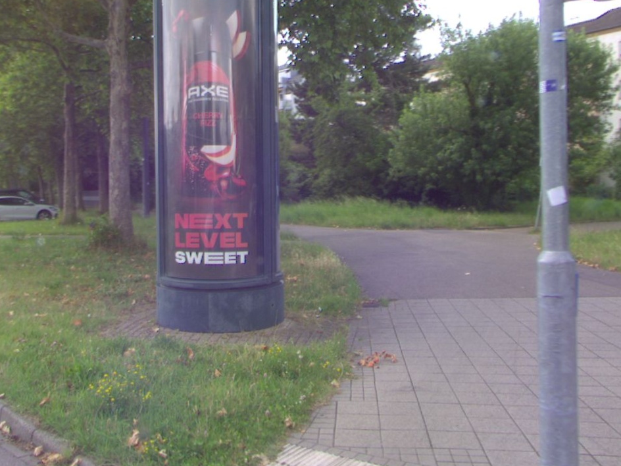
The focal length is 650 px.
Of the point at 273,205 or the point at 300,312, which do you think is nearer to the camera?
the point at 273,205

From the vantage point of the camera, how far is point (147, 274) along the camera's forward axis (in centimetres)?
1131

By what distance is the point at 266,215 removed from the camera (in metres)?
7.23

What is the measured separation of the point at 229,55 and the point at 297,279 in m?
5.10

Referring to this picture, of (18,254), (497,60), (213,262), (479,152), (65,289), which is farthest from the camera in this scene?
(479,152)

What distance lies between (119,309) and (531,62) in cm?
2515

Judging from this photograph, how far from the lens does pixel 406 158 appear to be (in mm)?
30310

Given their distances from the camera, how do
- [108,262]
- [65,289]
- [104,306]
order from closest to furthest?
[104,306] → [65,289] → [108,262]

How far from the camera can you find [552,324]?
807 cm

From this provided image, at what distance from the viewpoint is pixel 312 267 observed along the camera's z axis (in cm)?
1268

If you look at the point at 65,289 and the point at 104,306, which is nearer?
the point at 104,306

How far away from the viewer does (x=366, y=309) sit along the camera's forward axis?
936 centimetres

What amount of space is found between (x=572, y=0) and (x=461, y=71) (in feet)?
80.3

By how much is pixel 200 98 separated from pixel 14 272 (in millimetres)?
6031

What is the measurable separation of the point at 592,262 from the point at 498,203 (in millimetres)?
18547

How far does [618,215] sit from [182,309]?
26.1 meters

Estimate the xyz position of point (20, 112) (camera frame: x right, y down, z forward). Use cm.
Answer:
(-1541, -609, 3254)

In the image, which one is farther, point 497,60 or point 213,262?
point 497,60

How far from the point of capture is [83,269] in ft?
37.2

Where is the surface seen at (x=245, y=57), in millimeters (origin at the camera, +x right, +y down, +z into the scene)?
(-728, -1852, 6988)

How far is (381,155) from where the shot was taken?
115 ft

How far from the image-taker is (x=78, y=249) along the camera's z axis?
13.8m

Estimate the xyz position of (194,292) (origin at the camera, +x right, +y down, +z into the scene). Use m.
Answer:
(-1.28, 0.63, 7.02)
